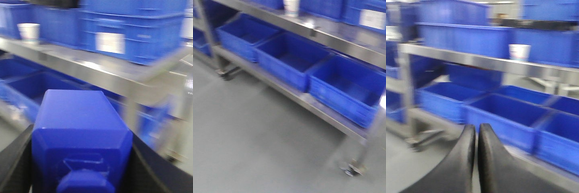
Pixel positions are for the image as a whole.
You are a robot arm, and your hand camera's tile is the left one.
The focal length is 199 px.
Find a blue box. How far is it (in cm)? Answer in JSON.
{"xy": [79, 116], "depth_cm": 10.1}
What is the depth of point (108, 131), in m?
0.090
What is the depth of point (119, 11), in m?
0.718
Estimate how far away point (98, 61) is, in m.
0.757
